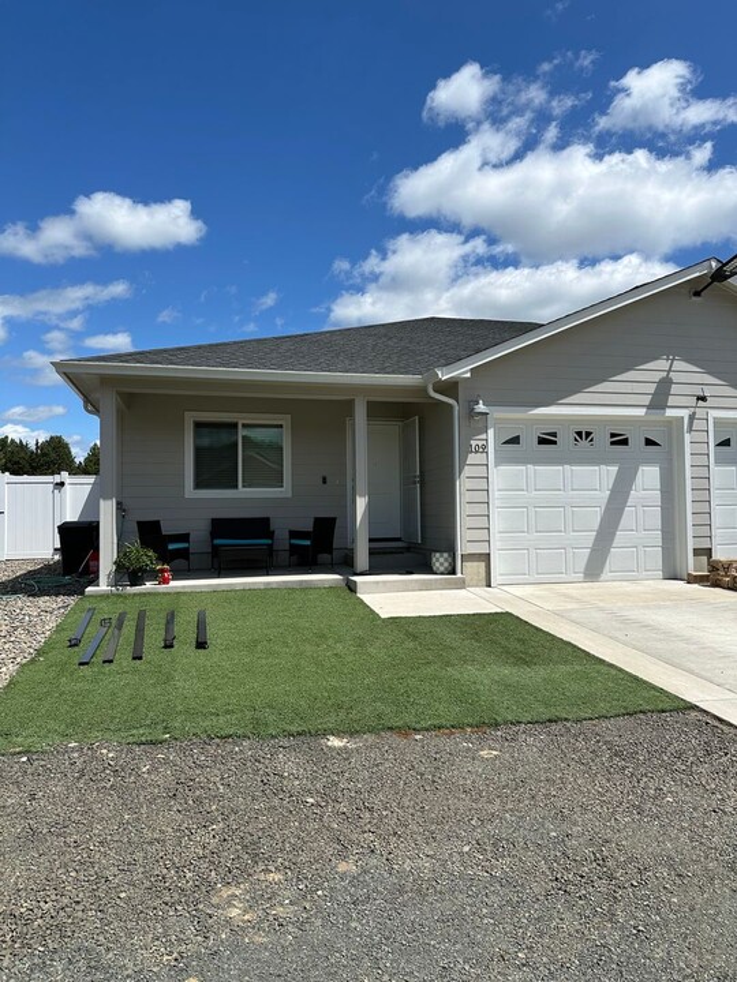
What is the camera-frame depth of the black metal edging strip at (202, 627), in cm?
604.7
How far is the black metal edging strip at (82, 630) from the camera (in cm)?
605.5
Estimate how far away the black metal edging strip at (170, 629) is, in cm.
588.3
